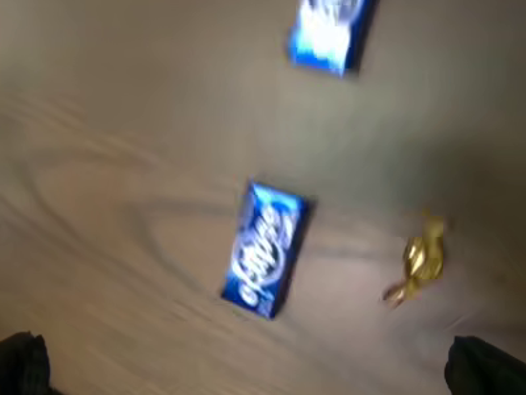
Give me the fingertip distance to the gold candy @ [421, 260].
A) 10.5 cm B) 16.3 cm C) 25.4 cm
B
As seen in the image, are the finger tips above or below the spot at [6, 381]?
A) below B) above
B
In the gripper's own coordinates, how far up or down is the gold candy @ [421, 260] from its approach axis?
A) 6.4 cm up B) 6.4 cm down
B
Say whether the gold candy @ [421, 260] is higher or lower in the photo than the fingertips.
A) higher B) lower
A
